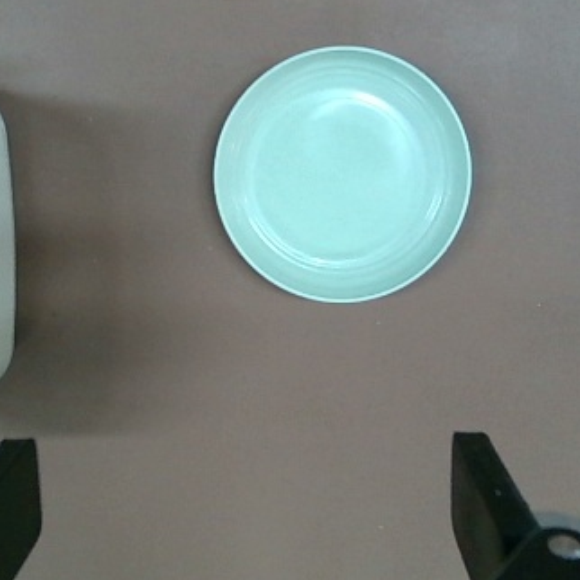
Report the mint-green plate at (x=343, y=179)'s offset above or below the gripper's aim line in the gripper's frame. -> up: 3.4 centimeters
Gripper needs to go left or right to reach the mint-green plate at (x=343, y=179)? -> right
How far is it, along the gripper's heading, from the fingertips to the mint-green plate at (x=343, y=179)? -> 39.7 centimeters
